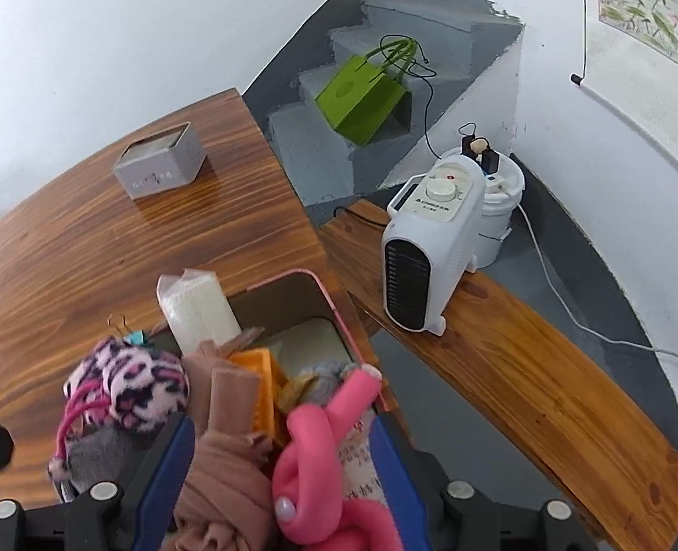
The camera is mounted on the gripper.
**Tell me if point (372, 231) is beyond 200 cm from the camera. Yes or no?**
No.

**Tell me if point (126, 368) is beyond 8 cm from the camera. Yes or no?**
Yes.

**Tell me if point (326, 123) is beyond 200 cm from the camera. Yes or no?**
No.

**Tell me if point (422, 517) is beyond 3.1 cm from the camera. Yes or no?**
Yes.

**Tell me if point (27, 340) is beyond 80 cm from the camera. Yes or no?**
No.

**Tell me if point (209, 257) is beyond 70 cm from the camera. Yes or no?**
No.

